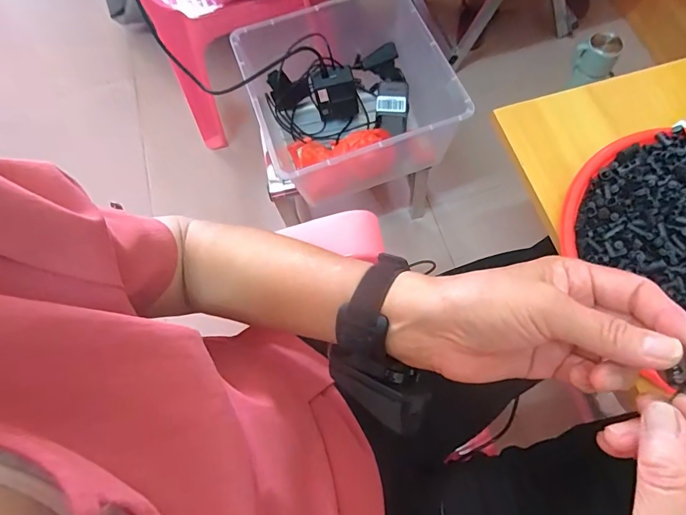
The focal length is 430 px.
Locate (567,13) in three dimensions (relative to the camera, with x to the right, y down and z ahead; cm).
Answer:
(58.9, -63.9, 106.6)

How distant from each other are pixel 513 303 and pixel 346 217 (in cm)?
21.7

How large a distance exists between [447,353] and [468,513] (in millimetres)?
255

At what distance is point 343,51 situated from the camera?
82.3 cm

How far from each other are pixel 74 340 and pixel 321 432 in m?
0.181

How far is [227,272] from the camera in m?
0.305

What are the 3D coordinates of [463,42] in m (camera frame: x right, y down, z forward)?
(0.299, -0.529, 1.026)

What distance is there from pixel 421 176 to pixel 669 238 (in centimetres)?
48.1

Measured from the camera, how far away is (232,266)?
0.302 metres

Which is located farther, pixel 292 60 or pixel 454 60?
pixel 454 60

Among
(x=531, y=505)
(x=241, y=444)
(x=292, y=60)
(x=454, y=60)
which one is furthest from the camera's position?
(x=454, y=60)

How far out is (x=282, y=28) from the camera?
71.5cm

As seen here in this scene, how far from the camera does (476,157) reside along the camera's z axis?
83.8cm

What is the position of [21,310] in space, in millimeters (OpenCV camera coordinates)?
(-138, 23, 200)

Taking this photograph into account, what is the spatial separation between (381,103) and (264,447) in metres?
0.616

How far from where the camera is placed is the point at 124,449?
0.714 feet

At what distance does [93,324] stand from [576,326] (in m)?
0.228

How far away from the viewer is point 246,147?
1.030m

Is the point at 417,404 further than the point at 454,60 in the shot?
No

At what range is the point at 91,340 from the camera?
215 millimetres

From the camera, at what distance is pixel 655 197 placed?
1.105 feet

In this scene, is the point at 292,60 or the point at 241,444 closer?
the point at 241,444

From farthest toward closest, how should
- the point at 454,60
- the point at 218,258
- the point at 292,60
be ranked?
the point at 454,60, the point at 292,60, the point at 218,258
